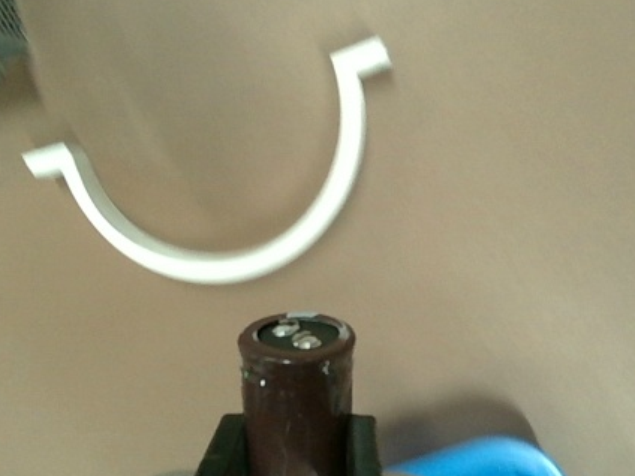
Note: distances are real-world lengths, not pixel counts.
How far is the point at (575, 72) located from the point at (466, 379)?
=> roughly 17.4 centimeters
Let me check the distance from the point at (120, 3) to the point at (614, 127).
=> roughly 26.8 centimeters
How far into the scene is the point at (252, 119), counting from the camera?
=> roughly 31.7 centimeters
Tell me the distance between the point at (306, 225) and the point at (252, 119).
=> roughly 6.7 centimeters
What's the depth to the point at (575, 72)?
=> roughly 29.1 centimeters
